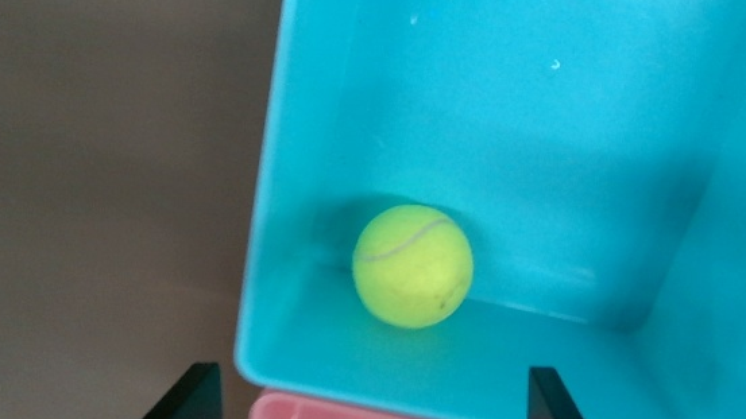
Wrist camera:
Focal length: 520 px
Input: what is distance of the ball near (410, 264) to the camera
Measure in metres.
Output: Roughly 0.270 m.
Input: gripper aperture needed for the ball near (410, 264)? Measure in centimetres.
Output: 6.7 cm, roughly.
